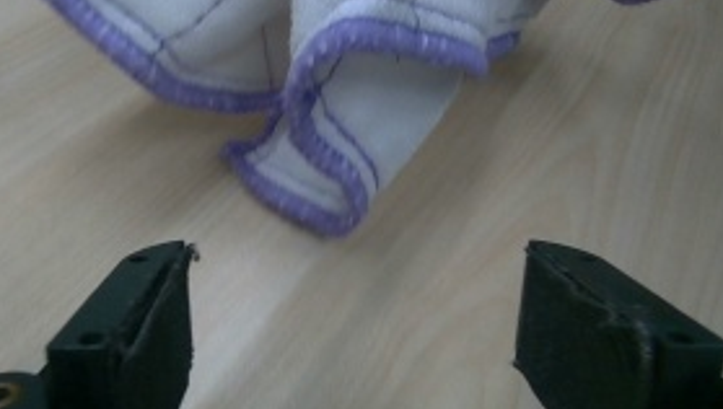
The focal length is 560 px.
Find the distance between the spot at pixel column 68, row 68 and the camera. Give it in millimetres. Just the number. 176
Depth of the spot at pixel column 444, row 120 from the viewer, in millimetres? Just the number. 195
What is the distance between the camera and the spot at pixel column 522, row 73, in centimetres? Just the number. 22.2
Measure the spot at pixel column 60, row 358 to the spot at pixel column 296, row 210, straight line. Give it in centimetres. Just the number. 9.3
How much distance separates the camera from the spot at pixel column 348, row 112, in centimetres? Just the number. 13.2
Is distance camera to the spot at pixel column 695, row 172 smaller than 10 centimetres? No.
